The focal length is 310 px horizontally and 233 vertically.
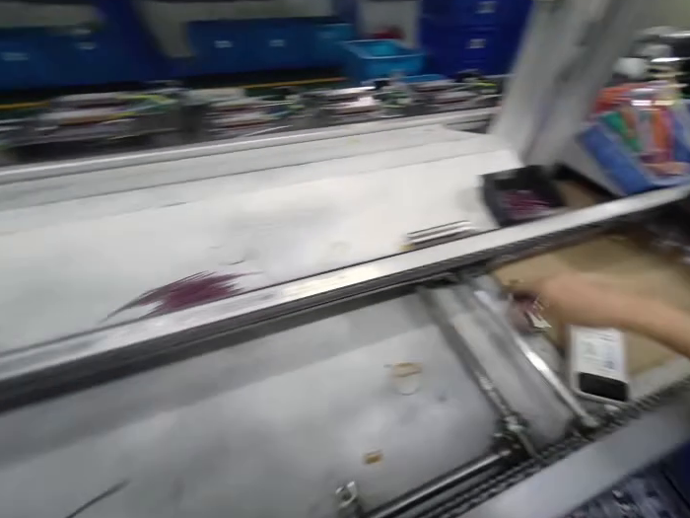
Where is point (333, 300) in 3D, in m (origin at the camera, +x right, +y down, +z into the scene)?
(-0.011, 0.074, 0.437)

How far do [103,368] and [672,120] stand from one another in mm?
1125

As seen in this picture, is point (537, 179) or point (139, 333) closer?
point (139, 333)

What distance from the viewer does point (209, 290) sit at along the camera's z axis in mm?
495

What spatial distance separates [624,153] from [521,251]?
1.122ft

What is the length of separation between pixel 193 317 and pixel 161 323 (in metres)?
0.04

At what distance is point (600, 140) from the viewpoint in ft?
1.71

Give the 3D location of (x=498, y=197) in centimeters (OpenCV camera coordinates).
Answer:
(26.6, -14.0, 48.9)

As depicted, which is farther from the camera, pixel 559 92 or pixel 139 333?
pixel 559 92

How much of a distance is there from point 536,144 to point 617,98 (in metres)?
0.22

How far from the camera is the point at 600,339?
38.5cm

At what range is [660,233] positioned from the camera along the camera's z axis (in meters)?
0.52

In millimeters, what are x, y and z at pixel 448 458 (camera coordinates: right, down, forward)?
(125, 312, 365)

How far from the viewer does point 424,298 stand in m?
0.49

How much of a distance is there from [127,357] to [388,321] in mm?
328

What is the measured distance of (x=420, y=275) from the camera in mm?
444

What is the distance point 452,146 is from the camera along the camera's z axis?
0.58 metres

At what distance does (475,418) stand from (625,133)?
2.426 ft

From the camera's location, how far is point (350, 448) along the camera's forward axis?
1.295 feet

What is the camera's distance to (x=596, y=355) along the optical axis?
37.7 centimetres
